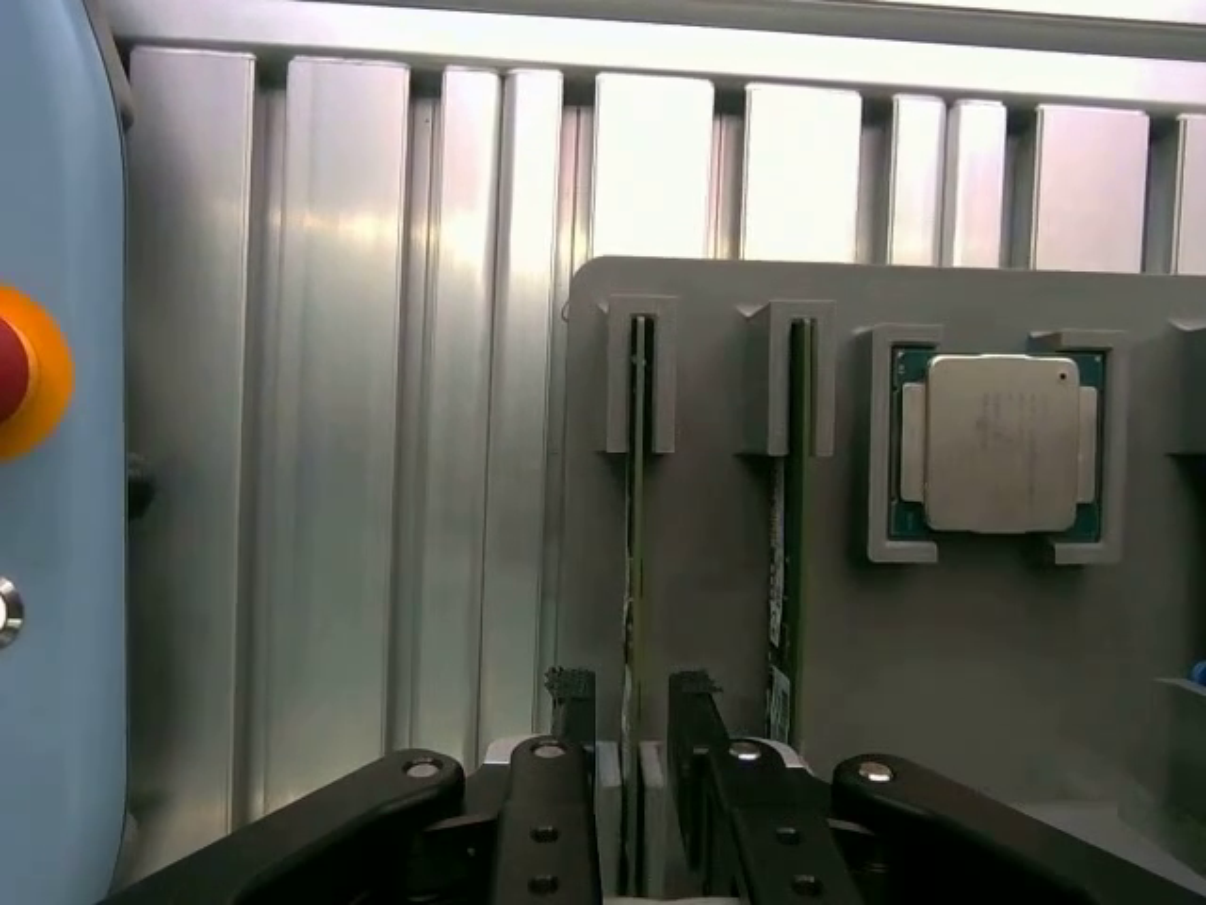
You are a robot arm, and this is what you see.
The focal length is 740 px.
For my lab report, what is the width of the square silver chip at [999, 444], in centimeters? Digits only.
3.8
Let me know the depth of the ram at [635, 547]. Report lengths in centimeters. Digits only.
17.0
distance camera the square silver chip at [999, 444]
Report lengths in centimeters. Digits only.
17.8
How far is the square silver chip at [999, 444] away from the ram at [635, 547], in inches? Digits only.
3.6
